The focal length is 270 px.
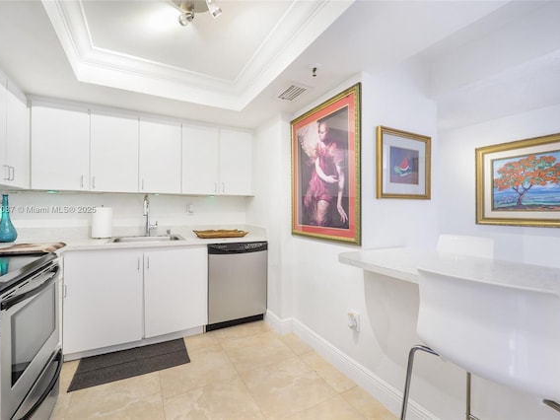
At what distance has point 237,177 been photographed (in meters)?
3.18

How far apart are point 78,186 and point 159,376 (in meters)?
1.77

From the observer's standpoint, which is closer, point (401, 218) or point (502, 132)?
point (401, 218)

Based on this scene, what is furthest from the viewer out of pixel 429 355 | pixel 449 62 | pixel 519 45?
pixel 449 62

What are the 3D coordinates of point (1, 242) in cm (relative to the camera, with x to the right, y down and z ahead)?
(-225, 26, 223)

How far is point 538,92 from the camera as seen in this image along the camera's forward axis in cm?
222

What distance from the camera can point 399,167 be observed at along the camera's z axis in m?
2.04

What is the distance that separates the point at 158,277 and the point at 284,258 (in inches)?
46.1

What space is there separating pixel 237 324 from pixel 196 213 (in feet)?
4.50

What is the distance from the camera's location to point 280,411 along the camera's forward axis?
163 cm

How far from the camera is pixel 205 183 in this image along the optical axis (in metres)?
3.03

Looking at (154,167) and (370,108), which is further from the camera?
(154,167)

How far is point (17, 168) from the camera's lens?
2119mm

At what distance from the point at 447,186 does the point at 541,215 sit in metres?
0.99

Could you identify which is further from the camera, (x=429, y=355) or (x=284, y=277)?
(x=284, y=277)

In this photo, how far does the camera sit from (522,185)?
273cm

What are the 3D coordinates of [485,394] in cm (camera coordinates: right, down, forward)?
(91, 82, 118)

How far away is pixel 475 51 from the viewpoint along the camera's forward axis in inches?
76.1

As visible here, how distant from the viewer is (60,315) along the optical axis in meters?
2.08

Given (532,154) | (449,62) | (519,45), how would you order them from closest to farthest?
(519,45) < (449,62) < (532,154)

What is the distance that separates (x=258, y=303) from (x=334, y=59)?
7.62ft

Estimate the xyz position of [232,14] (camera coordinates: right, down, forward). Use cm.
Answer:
(-29, -120, 166)

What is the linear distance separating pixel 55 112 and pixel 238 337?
8.47ft
